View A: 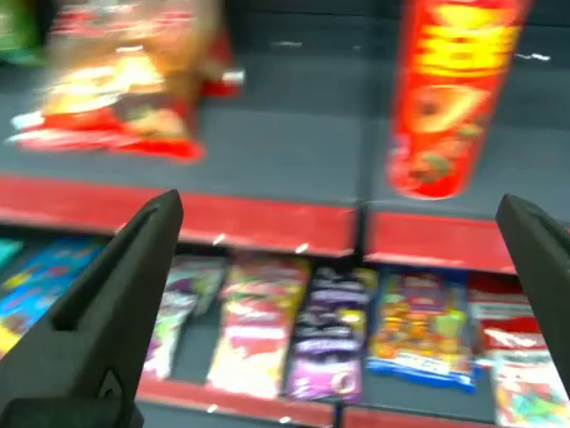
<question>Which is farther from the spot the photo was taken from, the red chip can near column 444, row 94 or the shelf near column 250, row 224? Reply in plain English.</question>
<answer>Of the red chip can near column 444, row 94 and the shelf near column 250, row 224, the one sitting further away is the shelf.</answer>
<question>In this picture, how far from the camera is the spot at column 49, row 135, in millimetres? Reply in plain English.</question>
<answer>From where the picture was taken, the spot at column 49, row 135 is about 423 mm away.</answer>
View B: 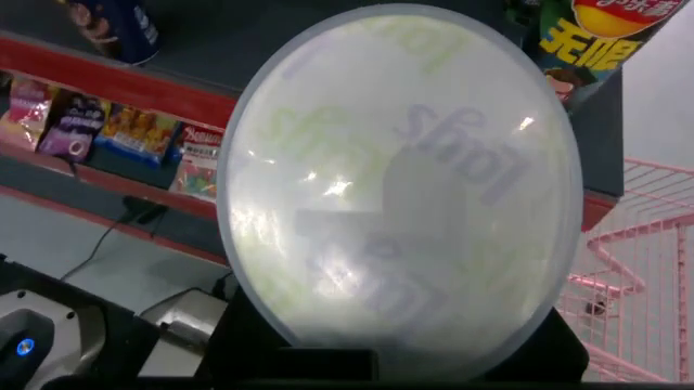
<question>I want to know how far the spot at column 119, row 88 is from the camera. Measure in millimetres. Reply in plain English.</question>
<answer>The estimated depth of the spot at column 119, row 88 from the camera is 366 mm.</answer>
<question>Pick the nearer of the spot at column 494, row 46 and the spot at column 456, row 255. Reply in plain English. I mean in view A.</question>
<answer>Of the two, the spot at column 494, row 46 and the spot at column 456, row 255, the one nearest the camera is the spot at column 494, row 46.</answer>
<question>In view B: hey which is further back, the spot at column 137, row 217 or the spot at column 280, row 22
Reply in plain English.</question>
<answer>Measured from the camera, the farther of the spot at column 137, row 217 and the spot at column 280, row 22 is the spot at column 137, row 217.</answer>
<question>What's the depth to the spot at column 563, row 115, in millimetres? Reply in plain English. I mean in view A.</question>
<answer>The range from the camera to the spot at column 563, row 115 is 421 mm.</answer>
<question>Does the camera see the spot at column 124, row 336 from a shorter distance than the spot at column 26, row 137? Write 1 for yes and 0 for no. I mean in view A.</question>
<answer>1</answer>
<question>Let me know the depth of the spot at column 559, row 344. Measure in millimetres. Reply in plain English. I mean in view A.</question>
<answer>The spot at column 559, row 344 lies at roughly 96 mm from the camera.</answer>
